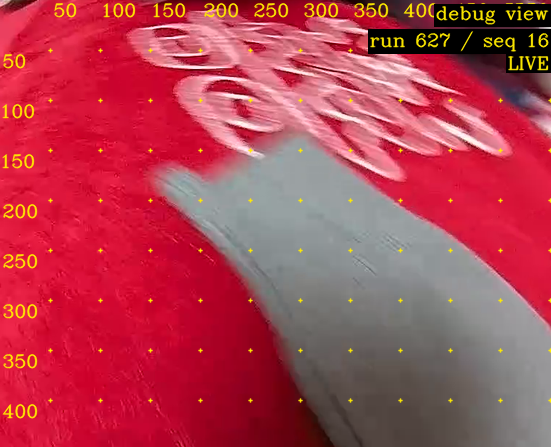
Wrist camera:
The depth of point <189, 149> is 18 cm.
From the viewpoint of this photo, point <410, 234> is 17 cm away.
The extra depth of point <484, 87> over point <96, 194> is 14 cm.
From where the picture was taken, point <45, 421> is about 10 cm away.
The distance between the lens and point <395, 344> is 14 cm.
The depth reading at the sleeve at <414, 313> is 15 cm.
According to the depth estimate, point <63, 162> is 17 cm from the camera.
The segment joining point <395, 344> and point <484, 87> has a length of 24 cm.
